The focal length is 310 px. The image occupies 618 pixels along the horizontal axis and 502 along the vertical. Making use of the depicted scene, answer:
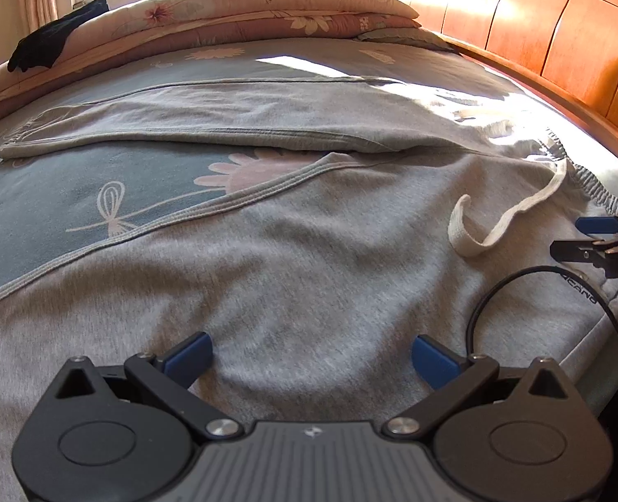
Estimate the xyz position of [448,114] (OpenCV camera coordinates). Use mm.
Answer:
(197, -198, 376)

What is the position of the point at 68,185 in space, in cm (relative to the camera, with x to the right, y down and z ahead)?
(-24.5, -7.0, 23.8)

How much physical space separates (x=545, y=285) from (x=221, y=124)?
34.8cm

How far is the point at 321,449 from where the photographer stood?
0.051 meters

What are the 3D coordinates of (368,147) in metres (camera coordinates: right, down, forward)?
(0.055, -0.096, 0.271)

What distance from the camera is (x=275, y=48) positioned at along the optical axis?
0.653 m

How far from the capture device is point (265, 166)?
0.262 meters

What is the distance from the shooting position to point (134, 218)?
20.7 centimetres

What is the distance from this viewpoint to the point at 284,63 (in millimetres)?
529

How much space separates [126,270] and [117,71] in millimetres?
771

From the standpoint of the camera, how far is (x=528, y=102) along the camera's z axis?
57.7cm

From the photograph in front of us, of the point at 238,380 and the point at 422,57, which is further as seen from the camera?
the point at 422,57

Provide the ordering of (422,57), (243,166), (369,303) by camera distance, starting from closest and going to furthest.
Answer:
(369,303) → (243,166) → (422,57)

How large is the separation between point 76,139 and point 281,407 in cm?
40.2

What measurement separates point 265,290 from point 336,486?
13.2cm

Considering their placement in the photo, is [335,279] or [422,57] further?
[422,57]

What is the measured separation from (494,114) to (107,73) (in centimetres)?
93.9

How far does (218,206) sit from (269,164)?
7.6 centimetres

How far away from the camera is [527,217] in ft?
0.749

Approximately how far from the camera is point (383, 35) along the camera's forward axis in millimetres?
871

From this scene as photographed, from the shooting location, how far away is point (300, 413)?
0.409ft

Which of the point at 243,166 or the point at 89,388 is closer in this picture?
the point at 89,388

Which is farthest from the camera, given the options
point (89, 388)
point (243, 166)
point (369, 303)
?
point (243, 166)
